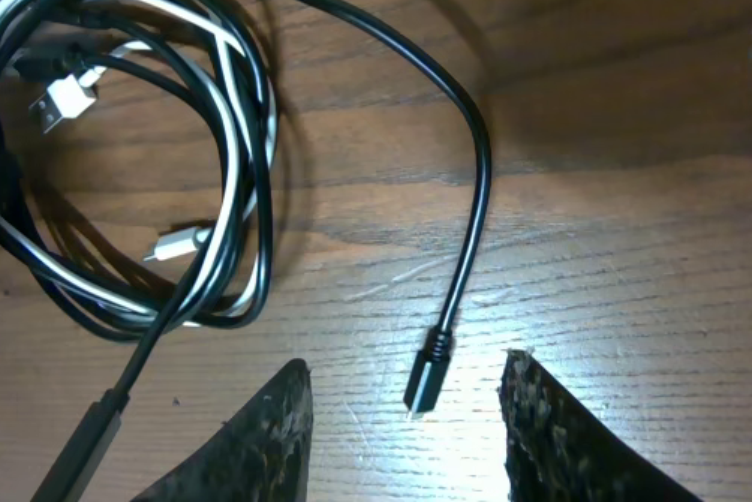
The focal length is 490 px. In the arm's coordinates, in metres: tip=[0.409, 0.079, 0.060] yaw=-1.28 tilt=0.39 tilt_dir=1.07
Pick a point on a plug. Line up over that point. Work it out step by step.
Plug: pixel (432, 364)
Spot straight below the gripper: (453, 308)
Gap right in the image ≈ -0.007 m
Gap up in the image ≈ -0.020 m
Image right, in the arm's axes = (cos(yaw), sin(yaw)) = (cos(-1.28), sin(-1.28)) = (0.287, -0.958)
Image up, in the arm's axes = (-sin(yaw), cos(yaw)) = (0.958, 0.287)
Move = gap right × image right + gap up × image up = -0.007 × (0.287, -0.958) + (-0.020) × (0.958, 0.287) = (-0.021, 0.001) m
New position = tip + move = (0.409, 0.079) + (-0.021, 0.001) = (0.388, 0.080) m
Length of the move = √((-0.021)² + 0.001²) = 0.021 m
Lined up already (within 0.02 m)? 0.021 ≥ 0.02, so no
